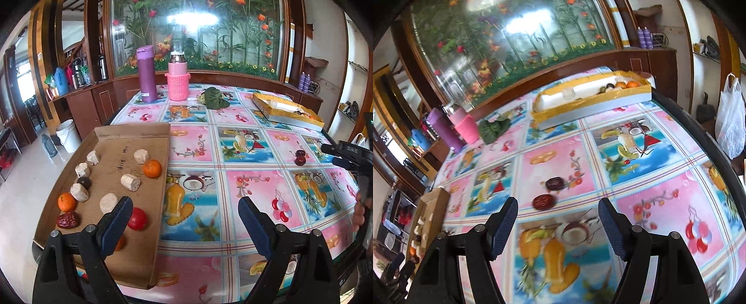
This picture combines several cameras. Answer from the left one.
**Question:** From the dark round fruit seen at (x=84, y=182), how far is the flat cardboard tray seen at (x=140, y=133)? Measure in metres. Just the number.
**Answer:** 0.171

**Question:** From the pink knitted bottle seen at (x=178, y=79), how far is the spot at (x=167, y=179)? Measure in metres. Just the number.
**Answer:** 0.371

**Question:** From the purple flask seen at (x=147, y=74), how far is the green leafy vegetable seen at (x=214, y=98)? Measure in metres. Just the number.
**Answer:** 0.257

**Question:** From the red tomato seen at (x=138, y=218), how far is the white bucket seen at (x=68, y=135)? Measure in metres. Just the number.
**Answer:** 1.868

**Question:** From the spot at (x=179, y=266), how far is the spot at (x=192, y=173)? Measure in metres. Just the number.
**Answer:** 0.156

